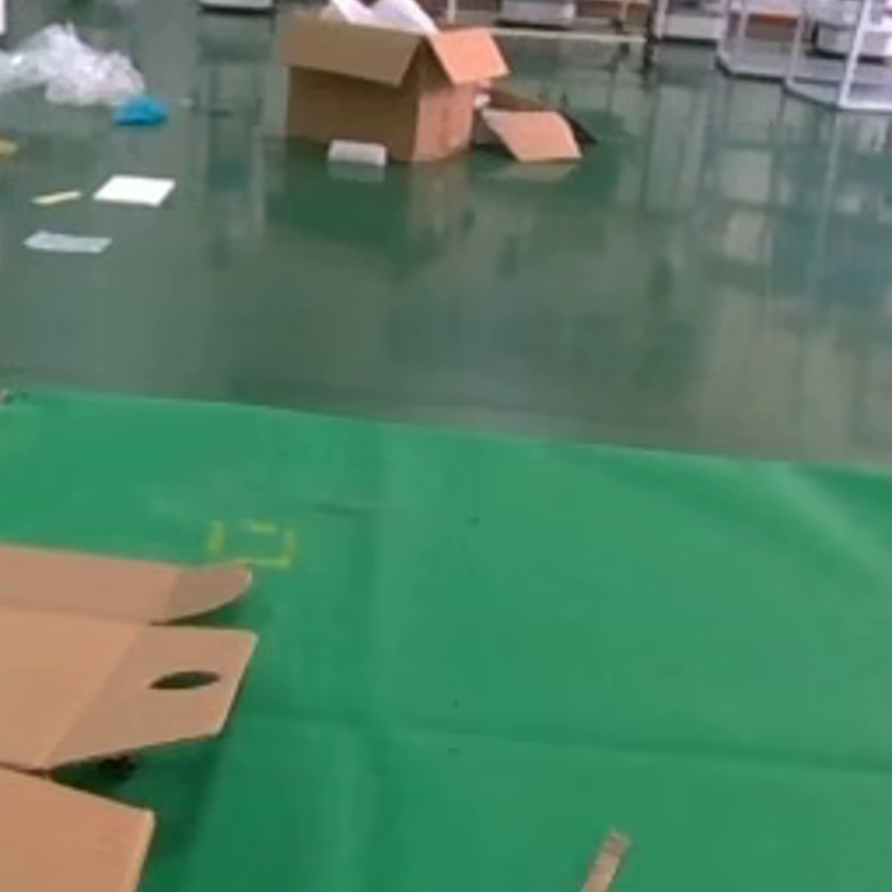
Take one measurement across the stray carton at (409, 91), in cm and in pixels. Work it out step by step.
Physical size ≈ 56.6 cm
Edges: (291, 81), (476, 98)
Size in pixels = √((476 − 291)² + (98 − 81)²) = 186 px
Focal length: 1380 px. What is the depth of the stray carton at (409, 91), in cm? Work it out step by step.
Depth = focal length × physical size ÷ size in pixels = 1380 × 56.6 ÷ 186 = 419.9 cm
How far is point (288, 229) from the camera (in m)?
3.574
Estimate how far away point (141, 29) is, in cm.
557.7
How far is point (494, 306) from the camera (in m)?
3.199
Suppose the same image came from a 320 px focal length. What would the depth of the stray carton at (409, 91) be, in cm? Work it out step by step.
Depth = focal length × physical size ÷ size in pixels = 320 × 56.6 ÷ 186 = 97.4 cm
